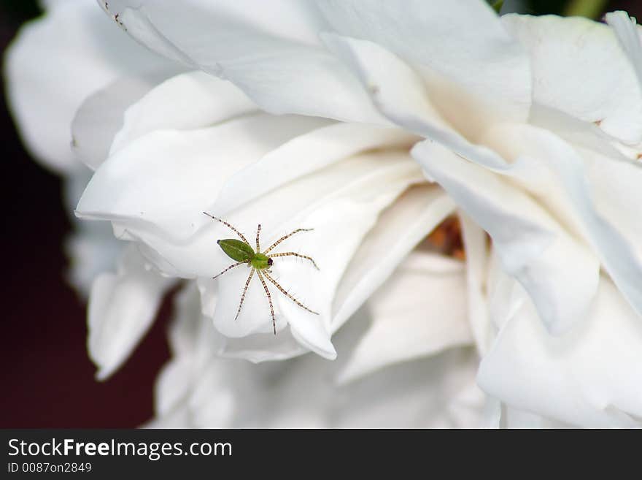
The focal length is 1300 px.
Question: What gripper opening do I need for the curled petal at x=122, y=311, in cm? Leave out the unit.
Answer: 1

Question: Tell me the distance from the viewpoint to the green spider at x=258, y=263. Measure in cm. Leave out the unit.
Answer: 18

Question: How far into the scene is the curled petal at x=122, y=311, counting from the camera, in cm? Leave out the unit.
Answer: 20

